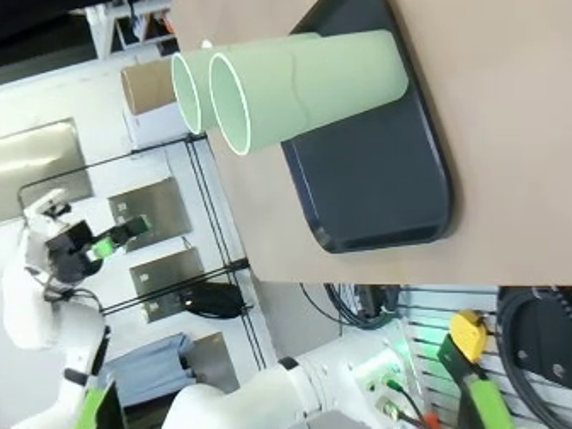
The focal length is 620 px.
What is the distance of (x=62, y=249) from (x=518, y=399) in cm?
72.0

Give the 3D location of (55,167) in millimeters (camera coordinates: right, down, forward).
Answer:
(-1568, -322, 4018)

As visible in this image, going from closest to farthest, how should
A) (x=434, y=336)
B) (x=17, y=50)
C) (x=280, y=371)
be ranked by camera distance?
(x=434, y=336)
(x=280, y=371)
(x=17, y=50)

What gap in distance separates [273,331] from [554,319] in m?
3.72

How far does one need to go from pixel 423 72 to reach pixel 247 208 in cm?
63.2

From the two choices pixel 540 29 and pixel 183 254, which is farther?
pixel 183 254

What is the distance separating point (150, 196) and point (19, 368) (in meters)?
1.47

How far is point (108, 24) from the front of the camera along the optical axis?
3401 millimetres

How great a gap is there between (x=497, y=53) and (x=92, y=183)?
394.4cm

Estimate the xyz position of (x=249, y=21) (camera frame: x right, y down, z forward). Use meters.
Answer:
(-0.050, -0.268, 0.830)

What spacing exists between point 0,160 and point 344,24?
3862 millimetres

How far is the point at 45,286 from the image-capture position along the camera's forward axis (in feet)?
3.25

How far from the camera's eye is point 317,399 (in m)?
1.00

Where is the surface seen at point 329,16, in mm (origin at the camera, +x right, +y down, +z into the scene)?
(45, -204, 617)

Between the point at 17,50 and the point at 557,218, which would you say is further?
the point at 17,50

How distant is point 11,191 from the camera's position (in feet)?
12.78

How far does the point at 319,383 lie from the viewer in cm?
99.9

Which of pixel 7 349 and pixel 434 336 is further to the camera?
pixel 7 349

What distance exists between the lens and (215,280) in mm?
4193

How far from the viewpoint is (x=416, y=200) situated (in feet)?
1.92

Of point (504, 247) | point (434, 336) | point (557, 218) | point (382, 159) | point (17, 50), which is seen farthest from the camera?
point (17, 50)

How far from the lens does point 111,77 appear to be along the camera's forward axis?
166.48 inches

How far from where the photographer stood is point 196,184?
429.4cm
